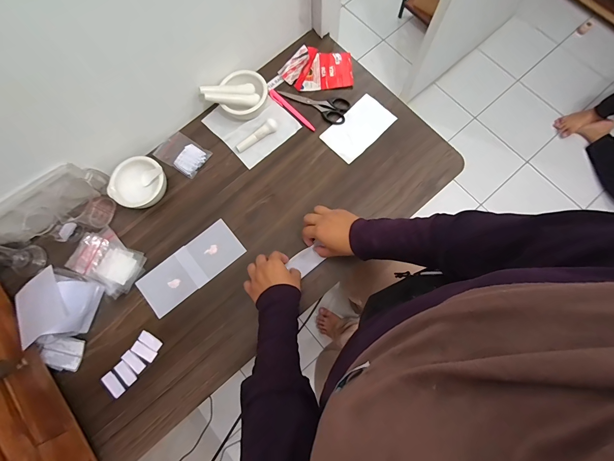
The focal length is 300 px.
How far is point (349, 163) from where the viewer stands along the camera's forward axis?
0.602m

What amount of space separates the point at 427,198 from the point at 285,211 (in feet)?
0.877

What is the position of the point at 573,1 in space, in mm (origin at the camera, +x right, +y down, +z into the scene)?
(1369, -1178, 1565)

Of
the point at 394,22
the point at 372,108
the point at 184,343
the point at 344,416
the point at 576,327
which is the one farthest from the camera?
the point at 394,22

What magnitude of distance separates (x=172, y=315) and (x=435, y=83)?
5.048 ft

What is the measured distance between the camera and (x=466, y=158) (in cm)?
151.4

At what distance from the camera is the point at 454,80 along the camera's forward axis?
1.462m

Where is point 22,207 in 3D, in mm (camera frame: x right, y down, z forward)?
(-490, -39, 523)

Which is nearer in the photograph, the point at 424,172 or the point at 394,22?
the point at 424,172

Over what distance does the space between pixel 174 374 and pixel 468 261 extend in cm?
49.9

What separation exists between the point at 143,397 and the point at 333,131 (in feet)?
1.957

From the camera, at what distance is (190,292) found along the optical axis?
0.557m

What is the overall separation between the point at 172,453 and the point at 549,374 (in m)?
1.006

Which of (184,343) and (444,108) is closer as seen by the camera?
(184,343)

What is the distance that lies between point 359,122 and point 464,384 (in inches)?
20.85

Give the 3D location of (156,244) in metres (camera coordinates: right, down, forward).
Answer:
(-0.286, 0.027, 0.580)

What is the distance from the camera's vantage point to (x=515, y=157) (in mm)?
1413

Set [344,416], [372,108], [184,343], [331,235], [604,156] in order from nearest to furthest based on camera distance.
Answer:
1. [344,416]
2. [331,235]
3. [184,343]
4. [372,108]
5. [604,156]

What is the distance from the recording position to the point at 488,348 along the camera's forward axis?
0.193m

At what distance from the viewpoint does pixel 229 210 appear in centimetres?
59.2

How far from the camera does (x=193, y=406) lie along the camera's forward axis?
20.05 inches

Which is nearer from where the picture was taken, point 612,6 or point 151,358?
point 151,358

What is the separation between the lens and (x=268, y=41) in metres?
0.635
